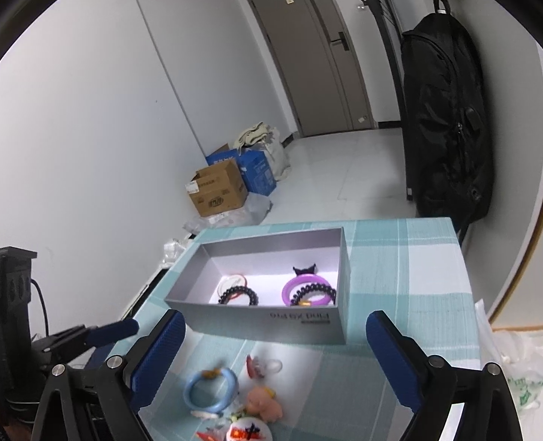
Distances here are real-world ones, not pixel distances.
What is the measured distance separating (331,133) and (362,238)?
234.6 cm

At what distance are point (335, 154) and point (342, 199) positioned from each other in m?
0.72

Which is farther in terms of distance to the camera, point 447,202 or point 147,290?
point 147,290

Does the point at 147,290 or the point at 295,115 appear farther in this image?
the point at 295,115

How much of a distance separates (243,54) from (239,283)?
7.120 ft

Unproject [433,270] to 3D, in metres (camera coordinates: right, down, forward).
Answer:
(0.174, 0.048, 0.201)

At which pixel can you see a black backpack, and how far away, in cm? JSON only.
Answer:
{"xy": [447, 128], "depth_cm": 27.6}

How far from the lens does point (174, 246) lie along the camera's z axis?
106.0 centimetres

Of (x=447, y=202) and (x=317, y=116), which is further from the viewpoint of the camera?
(x=317, y=116)

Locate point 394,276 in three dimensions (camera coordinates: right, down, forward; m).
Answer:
(0.132, 0.057, 0.217)

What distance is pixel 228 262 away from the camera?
0.974ft

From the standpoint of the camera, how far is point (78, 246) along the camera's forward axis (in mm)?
715

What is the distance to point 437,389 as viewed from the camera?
42mm

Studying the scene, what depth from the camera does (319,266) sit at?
0.25m

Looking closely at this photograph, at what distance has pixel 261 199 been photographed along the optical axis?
1289mm

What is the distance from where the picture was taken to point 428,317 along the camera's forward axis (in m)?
0.16

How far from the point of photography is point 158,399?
0.17 meters

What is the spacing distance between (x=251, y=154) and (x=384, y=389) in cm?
141.7

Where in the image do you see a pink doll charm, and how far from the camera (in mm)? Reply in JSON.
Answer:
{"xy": [265, 399], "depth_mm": 140}
